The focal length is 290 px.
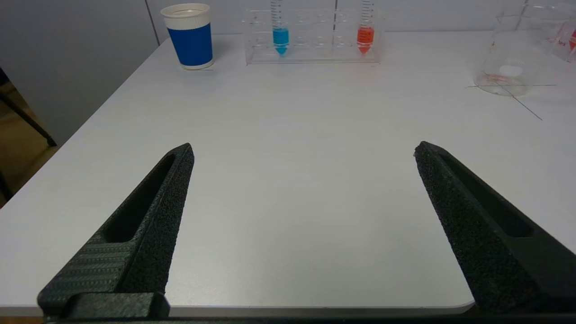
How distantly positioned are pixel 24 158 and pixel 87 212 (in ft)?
5.441

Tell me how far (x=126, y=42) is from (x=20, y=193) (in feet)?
1.701

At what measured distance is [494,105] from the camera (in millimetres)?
400

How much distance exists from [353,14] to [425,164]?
562 millimetres

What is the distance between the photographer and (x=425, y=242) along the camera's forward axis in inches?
9.52

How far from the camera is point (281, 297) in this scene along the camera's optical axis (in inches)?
8.32

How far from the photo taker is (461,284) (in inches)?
8.42

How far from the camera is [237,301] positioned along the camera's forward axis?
21.1cm

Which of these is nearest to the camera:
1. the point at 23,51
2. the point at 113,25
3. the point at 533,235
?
the point at 533,235

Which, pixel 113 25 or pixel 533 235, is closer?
pixel 533 235

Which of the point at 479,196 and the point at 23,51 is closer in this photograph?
the point at 479,196

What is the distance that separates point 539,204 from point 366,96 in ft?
0.785

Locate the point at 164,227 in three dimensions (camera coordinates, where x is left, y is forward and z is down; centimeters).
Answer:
(3.7, 8.9, 2.1)

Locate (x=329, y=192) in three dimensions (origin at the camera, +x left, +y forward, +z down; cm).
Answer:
(-4.3, 28.7, 3.3)

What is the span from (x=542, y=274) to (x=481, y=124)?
36.8cm

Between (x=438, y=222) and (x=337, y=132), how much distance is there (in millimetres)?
154

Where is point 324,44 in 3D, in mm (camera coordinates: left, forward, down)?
(-73, 530, -211)

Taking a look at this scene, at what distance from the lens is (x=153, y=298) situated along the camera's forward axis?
61 mm

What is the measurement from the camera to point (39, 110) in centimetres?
87.2

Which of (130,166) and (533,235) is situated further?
(130,166)

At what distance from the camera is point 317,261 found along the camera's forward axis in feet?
0.761

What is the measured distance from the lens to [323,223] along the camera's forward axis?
0.260 meters

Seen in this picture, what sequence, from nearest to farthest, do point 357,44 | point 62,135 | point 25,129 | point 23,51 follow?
1. point 357,44
2. point 23,51
3. point 62,135
4. point 25,129
